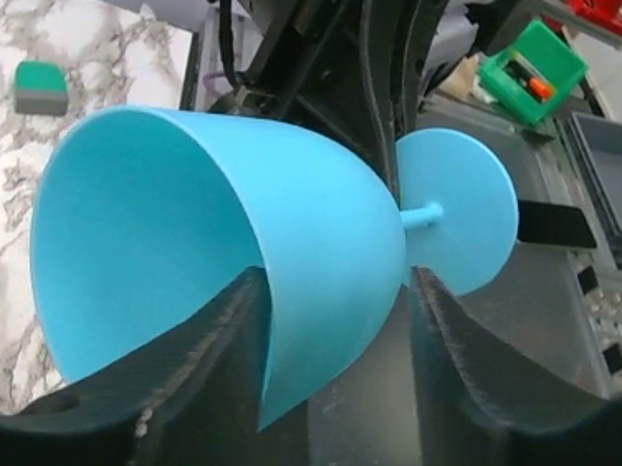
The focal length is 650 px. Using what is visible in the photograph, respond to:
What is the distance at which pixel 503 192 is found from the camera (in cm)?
26.2

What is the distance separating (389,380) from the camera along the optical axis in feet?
1.990

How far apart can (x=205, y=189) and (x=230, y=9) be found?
0.810 feet

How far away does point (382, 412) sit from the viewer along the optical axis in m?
0.583

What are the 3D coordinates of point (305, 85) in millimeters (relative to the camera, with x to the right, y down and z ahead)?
(-2, -70, 304)

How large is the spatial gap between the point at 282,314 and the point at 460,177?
0.157m

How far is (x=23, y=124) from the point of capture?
0.606m

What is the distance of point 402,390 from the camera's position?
607 mm

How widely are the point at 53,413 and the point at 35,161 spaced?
56.6cm

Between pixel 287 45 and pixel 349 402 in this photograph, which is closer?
pixel 287 45

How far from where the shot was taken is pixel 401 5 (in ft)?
0.929

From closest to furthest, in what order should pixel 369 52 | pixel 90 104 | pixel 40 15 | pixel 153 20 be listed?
pixel 369 52
pixel 90 104
pixel 40 15
pixel 153 20

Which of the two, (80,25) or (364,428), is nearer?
(364,428)

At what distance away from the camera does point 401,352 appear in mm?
630

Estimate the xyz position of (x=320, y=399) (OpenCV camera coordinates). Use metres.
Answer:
(0.009, 0.142, 0.566)

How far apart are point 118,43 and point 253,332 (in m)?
0.668

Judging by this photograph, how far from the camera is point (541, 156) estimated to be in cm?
95.3
